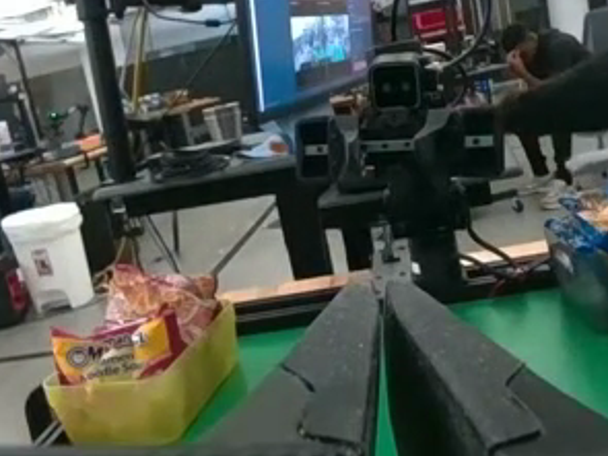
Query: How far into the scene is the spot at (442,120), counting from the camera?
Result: Roughly 0.575 m.
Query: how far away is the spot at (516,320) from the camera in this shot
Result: The depth is 0.688 m.
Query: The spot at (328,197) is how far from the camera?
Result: Roughly 1.196 m.
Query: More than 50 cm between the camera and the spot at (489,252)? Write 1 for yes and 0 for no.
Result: 1
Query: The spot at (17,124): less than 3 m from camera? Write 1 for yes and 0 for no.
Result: 0
